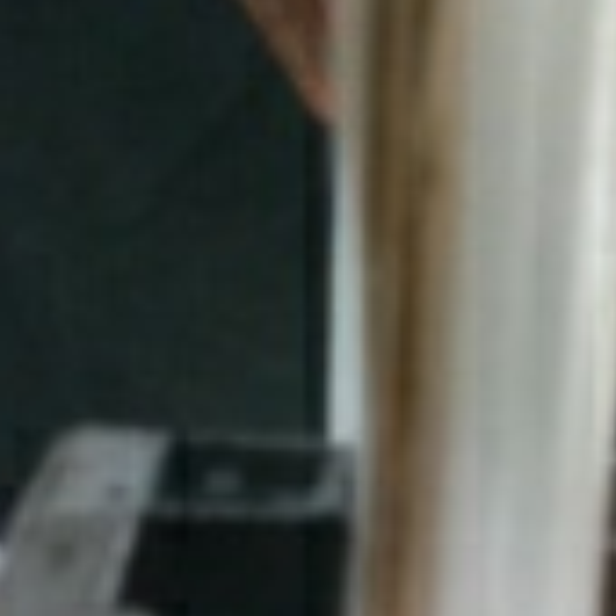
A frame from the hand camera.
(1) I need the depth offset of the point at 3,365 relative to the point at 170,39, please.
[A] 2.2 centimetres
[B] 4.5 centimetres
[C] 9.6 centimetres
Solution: C
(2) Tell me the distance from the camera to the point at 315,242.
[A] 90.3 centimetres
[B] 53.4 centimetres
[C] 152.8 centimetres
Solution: B
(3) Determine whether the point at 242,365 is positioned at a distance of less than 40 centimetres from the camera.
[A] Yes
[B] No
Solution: B
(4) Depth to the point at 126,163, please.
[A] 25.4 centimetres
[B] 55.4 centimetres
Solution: B
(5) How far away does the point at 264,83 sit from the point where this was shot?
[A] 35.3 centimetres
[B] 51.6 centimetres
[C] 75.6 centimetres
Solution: B
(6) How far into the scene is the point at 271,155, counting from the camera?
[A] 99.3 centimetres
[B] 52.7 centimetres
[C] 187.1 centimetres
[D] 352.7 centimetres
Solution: B
